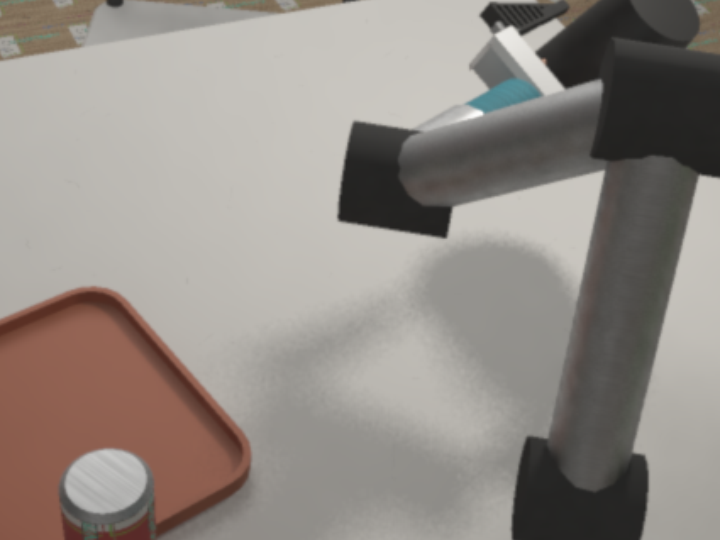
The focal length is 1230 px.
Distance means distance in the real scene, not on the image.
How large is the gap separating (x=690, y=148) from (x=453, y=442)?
37.7 cm

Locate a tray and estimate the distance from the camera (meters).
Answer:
(56,408), 0.902 meters

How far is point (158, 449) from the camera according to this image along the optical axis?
34.73 inches

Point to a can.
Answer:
(110, 535)

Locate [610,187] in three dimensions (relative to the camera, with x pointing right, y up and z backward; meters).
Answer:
(0.130, 0.043, -0.631)

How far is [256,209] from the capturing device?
1093 mm

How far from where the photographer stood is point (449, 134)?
2.287 ft

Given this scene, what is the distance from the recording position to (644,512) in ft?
2.223

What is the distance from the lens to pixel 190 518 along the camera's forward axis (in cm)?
84.4

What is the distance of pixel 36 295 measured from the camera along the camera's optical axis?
3.248ft

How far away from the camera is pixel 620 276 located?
63.6 cm

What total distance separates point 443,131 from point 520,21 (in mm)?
197

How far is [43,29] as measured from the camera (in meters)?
2.747

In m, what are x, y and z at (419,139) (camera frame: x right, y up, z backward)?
(0.035, 0.076, -0.715)
